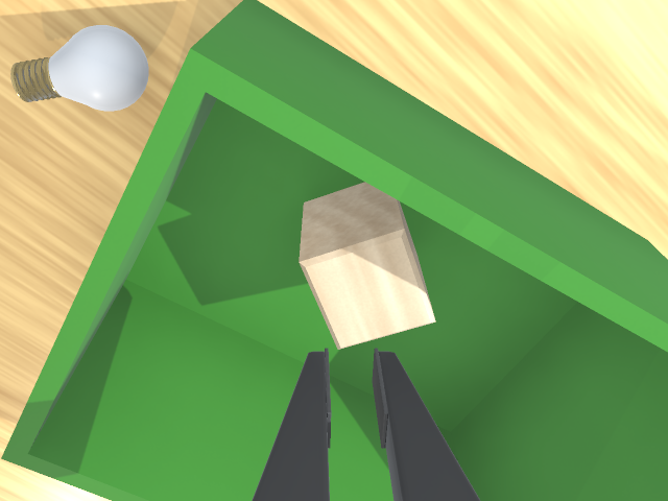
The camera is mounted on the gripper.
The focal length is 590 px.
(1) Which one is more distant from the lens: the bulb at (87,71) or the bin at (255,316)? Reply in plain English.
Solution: That would be the bin.
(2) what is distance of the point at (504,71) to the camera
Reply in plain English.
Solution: Estimated at 0.186 m.
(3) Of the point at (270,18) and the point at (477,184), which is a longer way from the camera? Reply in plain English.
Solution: The point at (270,18).
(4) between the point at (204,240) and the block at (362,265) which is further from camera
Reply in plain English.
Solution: Looks like the point at (204,240).
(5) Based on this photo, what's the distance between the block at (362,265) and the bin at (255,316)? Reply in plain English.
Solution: 0.075 m or so.
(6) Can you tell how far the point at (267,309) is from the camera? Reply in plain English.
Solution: Depth: 0.225 m.
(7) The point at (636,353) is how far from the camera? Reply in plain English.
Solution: Somewhere near 0.189 m.
